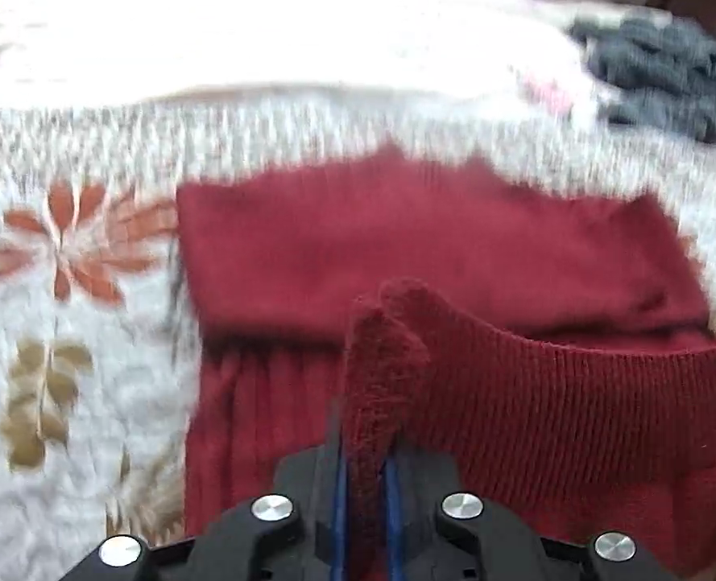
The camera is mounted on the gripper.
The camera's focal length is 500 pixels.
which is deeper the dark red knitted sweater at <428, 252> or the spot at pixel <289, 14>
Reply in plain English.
Checking the dark red knitted sweater at <428, 252> against the spot at pixel <289, 14>, the farther from the camera turns out to be the spot at pixel <289, 14>.
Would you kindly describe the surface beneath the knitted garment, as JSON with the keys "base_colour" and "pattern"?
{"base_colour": "whitish grey", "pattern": "flowers and leaves"}
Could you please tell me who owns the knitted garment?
Sorry, the photo can't show that.
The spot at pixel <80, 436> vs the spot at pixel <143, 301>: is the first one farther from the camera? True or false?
False
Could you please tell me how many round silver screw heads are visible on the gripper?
There are four round silver screw heads visible on the gripper.
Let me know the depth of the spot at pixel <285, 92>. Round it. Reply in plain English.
The depth of the spot at pixel <285, 92> is 0.57 metres.
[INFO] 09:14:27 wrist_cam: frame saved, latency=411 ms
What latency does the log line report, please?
411 ms
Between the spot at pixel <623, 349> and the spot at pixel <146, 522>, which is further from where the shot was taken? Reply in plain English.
In terms of distance to the camera, between the spot at pixel <146, 522> and the spot at pixel <623, 349> the larger belongs to the spot at pixel <623, 349>.
